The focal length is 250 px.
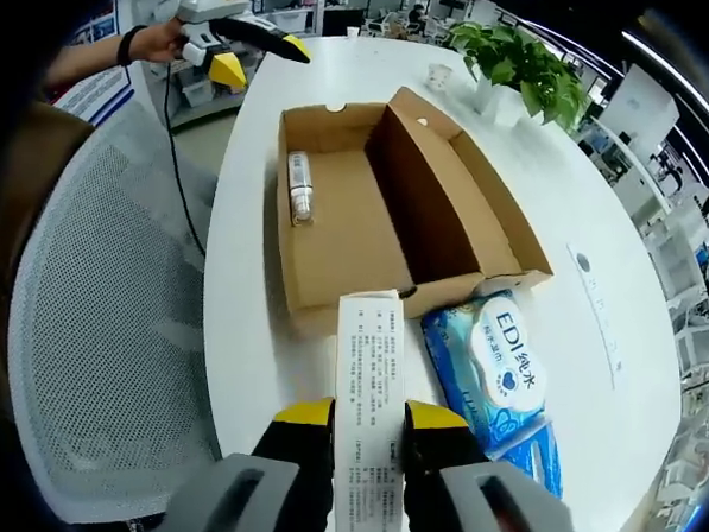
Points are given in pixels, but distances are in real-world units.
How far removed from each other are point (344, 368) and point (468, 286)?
14.1 centimetres

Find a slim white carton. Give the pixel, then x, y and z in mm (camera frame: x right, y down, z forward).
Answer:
(368,393), at (5, 48, 86)

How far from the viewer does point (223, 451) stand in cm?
17.0

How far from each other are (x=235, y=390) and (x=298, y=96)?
59.6cm

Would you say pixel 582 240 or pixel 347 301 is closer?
pixel 347 301

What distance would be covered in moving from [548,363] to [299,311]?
0.306 meters

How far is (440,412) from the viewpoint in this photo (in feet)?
0.262

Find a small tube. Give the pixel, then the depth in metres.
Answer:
(298, 188), 0.289 metres

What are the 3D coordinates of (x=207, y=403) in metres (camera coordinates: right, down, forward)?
(-0.161, 0.142, 0.204)

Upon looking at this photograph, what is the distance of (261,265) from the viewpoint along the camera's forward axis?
271mm

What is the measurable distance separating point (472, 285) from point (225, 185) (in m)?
0.355

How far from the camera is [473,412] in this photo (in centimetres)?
16.9

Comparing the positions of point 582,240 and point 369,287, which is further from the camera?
point 582,240

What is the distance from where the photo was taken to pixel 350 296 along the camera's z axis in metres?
0.105

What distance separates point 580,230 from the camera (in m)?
0.360

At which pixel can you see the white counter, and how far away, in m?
(549,179), 0.428 m

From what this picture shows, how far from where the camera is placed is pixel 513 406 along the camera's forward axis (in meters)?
0.150

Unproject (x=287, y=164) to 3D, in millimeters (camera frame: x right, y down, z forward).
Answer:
(-91, -138, 311)

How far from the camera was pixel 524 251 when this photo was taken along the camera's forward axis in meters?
0.279

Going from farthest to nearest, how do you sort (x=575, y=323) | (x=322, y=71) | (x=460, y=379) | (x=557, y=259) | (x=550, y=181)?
(x=322, y=71) → (x=550, y=181) → (x=557, y=259) → (x=575, y=323) → (x=460, y=379)
